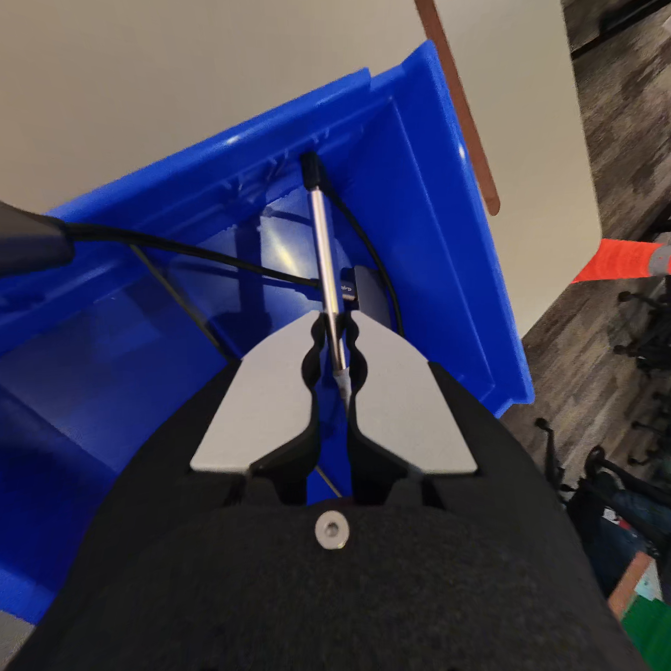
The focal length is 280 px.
**Question:** what is the distance from camera to the point at (641,415) minus the distance to the hub at (373,299)
Roughly is fine.
**Answer:** 2226 millimeters

**Question:** How far is the bin at (435,217) from me, looking through this camera? Roughly is fine.
**Answer:** 166 millimeters

**Question:** What's the straight distance from the bin at (435,217) over to the hub at (373,299)? Roughly is fine.
**Answer:** 75 millimeters

